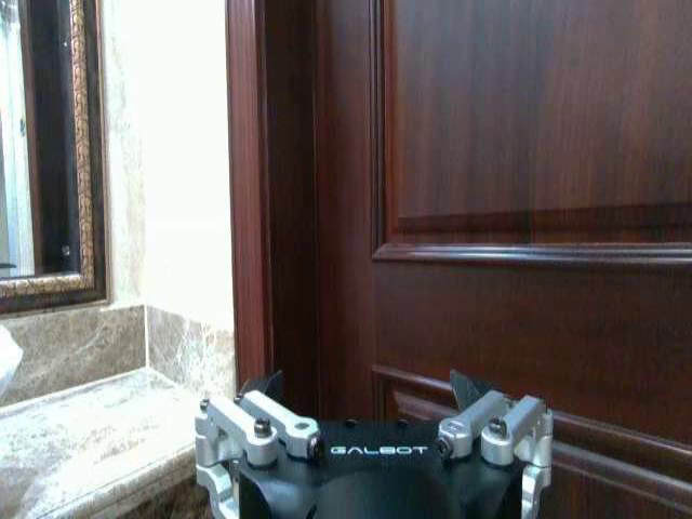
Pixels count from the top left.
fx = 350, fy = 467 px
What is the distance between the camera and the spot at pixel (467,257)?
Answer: 17.5 inches
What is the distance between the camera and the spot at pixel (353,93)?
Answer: 21.2 inches
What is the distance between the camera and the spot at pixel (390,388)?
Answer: 20.6 inches
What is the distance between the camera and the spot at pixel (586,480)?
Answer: 14.7 inches
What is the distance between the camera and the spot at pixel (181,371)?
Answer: 27.8 inches
